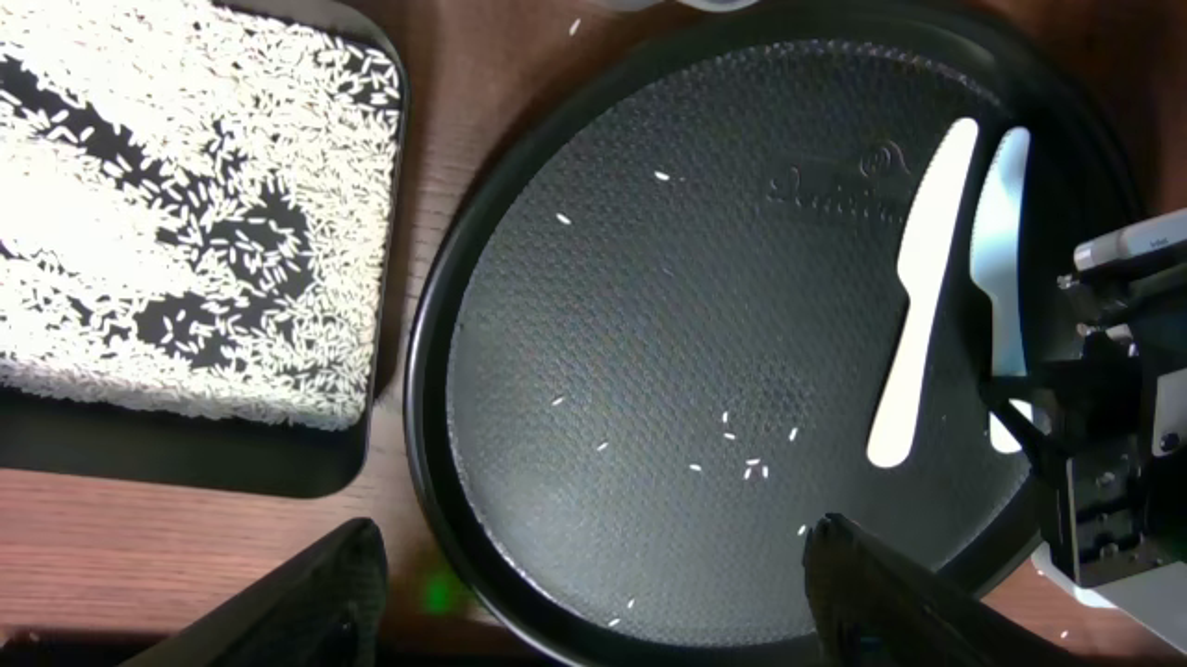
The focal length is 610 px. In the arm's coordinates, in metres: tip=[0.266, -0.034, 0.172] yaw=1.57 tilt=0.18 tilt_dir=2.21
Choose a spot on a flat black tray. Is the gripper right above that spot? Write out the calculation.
Flat black tray: at (186, 436)
Spot straight below the gripper: (535, 273)
Gap right in the picture ≈ -0.153 m
Gap up in the picture ≈ -0.067 m
Picture right, in the arm's axes = (cos(yaw), sin(yaw)) = (cos(1.57), sin(1.57)) = (0.001, 1.000)
Picture up, in the arm's axes = (-sin(yaw), cos(yaw)) = (-1.000, 0.001)
Move = gap right × picture right + gap up × picture up = -0.153 × (0.001, 1.000) + (-0.067) × (-1.000, 0.001) = (0.067, -0.153) m
New position = tip + move = (0.266, -0.034) + (0.067, -0.153) = (0.333, -0.187) m
Distance to move = √(0.067² + (-0.153)²) = 0.167 m
Lined up (within 0.02 m)? 0.167 ≥ 0.02, so no
